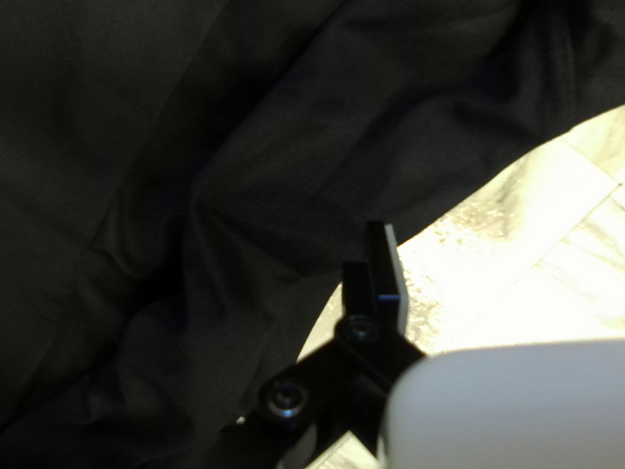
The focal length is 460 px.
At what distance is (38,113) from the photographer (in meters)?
0.19

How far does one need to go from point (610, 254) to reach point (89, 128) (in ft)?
0.73

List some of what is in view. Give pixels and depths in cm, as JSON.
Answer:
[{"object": "shirt", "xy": [272, 174], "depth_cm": 18.3}]

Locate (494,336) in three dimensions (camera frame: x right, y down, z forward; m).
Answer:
(0.090, 0.050, 0.231)

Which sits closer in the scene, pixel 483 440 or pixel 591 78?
pixel 483 440

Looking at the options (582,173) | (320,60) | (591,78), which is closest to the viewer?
(591,78)

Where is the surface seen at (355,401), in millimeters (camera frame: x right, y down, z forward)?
(10, 37, 105)

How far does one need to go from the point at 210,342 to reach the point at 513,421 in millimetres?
157

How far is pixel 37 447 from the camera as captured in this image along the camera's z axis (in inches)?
10.82

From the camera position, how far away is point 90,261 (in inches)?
8.33

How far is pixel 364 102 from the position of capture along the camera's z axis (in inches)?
6.84

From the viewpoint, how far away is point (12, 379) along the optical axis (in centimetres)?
25.6

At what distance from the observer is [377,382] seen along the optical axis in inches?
3.84

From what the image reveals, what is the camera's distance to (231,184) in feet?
0.60

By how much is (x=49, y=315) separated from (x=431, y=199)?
0.19m

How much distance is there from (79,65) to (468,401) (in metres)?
0.18

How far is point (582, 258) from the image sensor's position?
208mm

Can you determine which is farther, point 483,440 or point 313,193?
point 313,193
